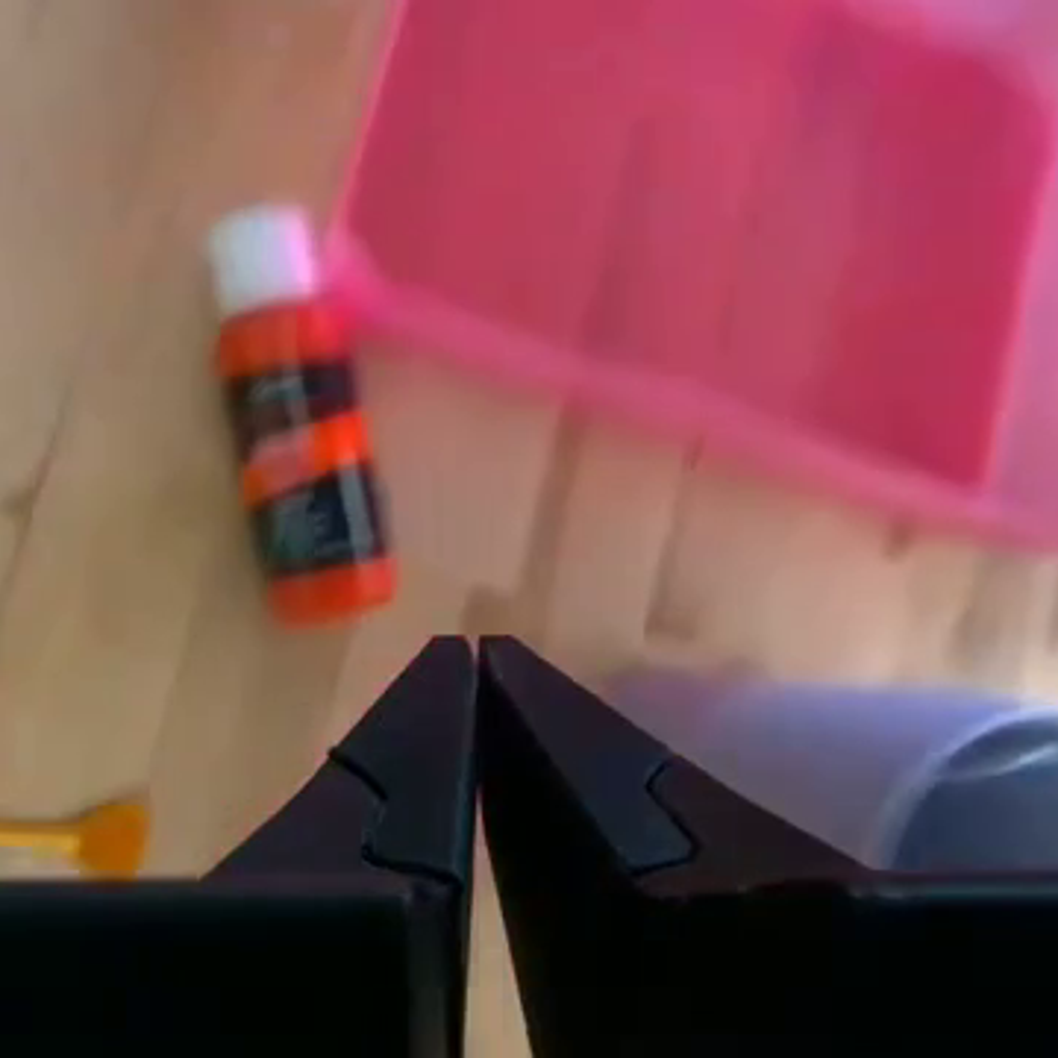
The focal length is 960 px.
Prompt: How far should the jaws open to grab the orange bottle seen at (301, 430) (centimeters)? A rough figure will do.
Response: 3

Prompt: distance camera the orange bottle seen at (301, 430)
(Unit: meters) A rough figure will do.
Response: 0.23

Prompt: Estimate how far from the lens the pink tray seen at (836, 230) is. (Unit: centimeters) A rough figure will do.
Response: 31

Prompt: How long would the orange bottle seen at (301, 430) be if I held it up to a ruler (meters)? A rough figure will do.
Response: 0.10

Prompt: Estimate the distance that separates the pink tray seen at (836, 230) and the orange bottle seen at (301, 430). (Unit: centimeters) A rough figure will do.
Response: 20

